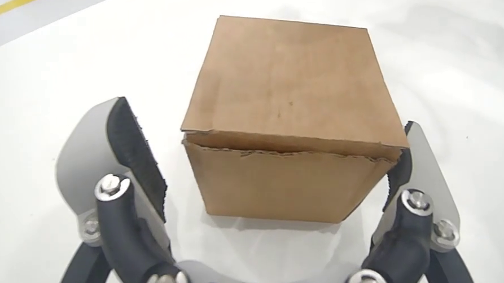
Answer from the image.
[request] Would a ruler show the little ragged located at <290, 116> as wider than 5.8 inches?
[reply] No.
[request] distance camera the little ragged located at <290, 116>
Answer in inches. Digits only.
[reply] 3.9
